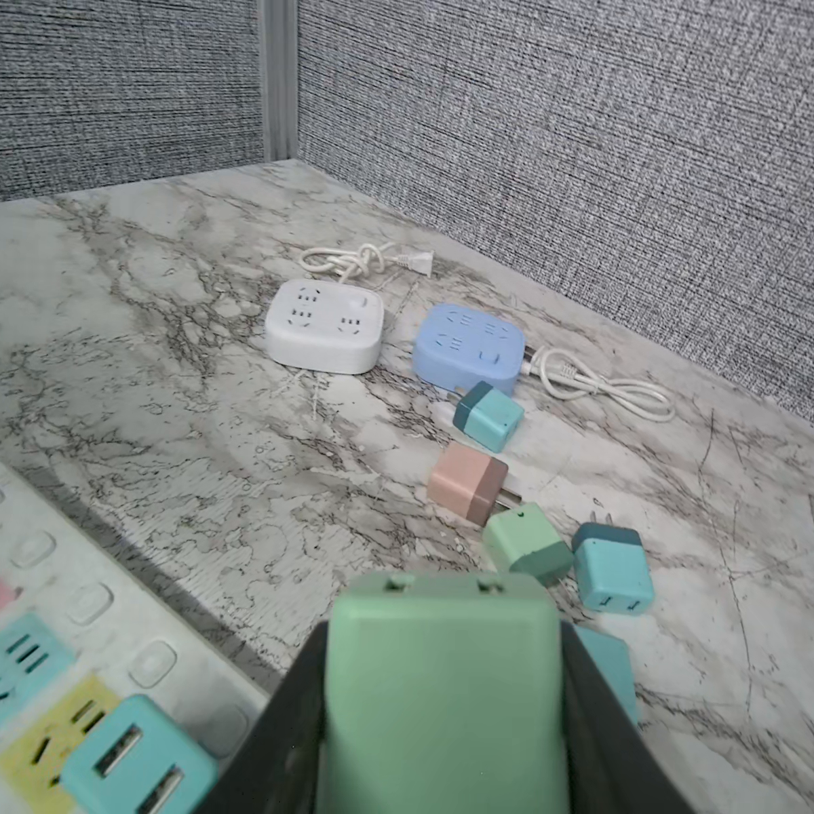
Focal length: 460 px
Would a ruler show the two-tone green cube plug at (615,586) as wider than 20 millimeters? Yep
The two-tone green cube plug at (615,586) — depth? About 271 millimeters
